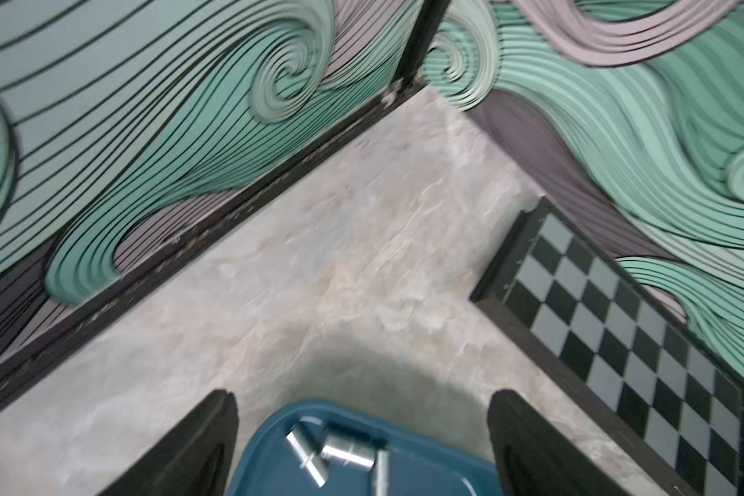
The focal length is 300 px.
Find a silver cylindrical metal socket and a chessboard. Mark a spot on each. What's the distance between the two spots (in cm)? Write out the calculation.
Silver cylindrical metal socket: pixel (343, 449), depth ≈ 26.3 cm
Chessboard: pixel (655, 389), depth ≈ 34.0 cm
Difference across the image ≈ 35.8 cm
Depth difference = 34.0 − 26.3 = 7.7 cm
Total distance = √(difference across the image² + depth difference²) = √(35.8² + 7.7²) = 36.6 cm
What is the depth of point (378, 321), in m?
0.319
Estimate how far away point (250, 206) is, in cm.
33.3
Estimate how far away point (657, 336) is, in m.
0.373
